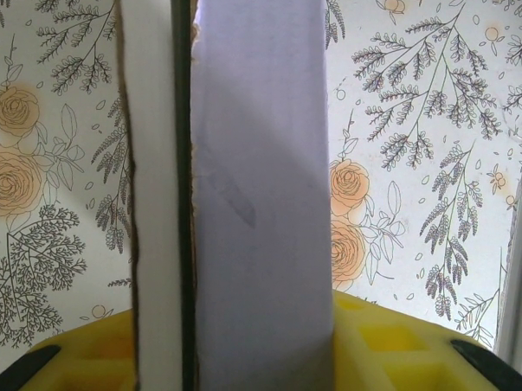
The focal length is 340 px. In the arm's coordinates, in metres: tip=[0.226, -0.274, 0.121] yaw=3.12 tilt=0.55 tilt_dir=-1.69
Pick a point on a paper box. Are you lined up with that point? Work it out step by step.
Paper box: pixel (258, 192)
Where the gripper would land: (254, 307)
Error right in the picture: about -0.001 m
Error up in the picture: about 0.030 m
Picture right, in the arm's axes = (cos(yaw), sin(yaw)) = (cos(3.12), sin(3.12)) = (-1.000, 0.022)
Picture up, in the arm's axes = (-sin(yaw), cos(yaw)) = (-0.022, -1.000)
Move = error right * picture right + error up * picture up = -0.001 * (-1.000, 0.022) + 0.030 * (-0.022, -1.000) = (0.000, -0.030) m
Target = tip + move = (0.226, -0.274) + (0.000, -0.030) = (0.226, -0.304) m
Distance to move = sqrt(0.000^2 + (-0.030)^2) = 0.030 m
Lined up (within 0.02 m)? 0.030 >= 0.02, so no
